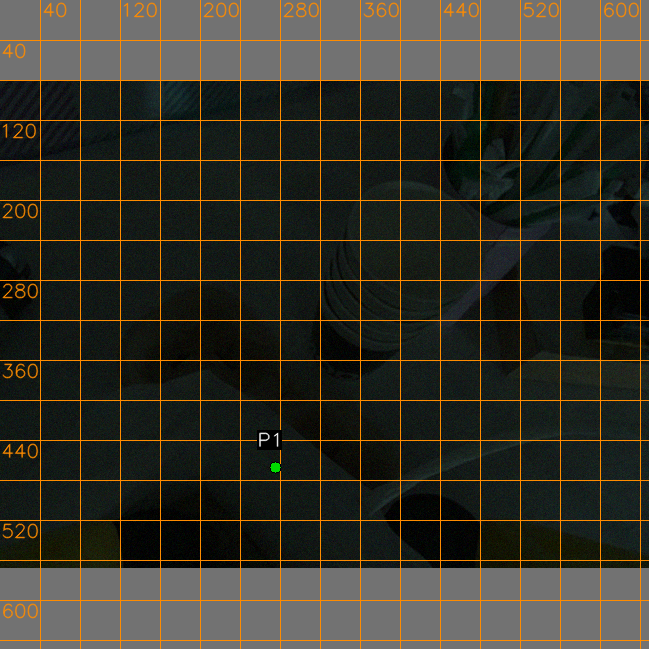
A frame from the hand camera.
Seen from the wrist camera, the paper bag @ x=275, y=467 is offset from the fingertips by 0.008 m left.
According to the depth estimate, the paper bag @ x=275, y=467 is 0.232 m from the camera.
